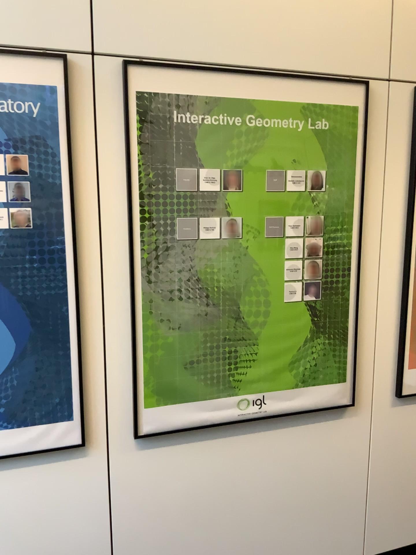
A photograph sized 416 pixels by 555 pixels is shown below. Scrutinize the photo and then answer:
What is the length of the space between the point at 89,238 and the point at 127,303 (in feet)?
0.86

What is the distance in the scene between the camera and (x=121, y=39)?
1494 millimetres

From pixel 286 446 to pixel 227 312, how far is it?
25.7 inches

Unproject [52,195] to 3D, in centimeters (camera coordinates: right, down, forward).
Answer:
(-49, -24, 147)

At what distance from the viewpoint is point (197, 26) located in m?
1.56

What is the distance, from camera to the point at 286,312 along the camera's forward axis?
1789 millimetres

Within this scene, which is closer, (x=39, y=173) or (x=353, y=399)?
(x=39, y=173)

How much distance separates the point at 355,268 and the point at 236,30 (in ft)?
3.29

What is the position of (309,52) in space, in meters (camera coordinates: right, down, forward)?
(0.38, -0.80, 1.70)

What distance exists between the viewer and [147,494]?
1.75 meters

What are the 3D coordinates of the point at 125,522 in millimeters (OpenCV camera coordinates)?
(-306, 943, 1737)

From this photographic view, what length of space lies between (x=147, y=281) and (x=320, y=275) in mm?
686

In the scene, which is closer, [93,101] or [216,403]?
[93,101]

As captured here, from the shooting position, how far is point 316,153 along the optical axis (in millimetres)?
1737

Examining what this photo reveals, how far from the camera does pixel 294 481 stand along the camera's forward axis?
1945mm

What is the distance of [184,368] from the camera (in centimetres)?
170

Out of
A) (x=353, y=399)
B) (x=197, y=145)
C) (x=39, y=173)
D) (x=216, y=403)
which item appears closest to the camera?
(x=39, y=173)

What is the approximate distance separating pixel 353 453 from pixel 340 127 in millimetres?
1369

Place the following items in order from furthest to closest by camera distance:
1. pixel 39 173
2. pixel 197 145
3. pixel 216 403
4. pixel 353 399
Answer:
1. pixel 353 399
2. pixel 216 403
3. pixel 197 145
4. pixel 39 173

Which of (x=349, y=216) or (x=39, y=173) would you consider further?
(x=349, y=216)

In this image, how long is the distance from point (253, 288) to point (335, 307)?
38 centimetres

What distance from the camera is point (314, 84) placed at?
1704 millimetres

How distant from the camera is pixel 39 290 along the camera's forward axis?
1.51 meters
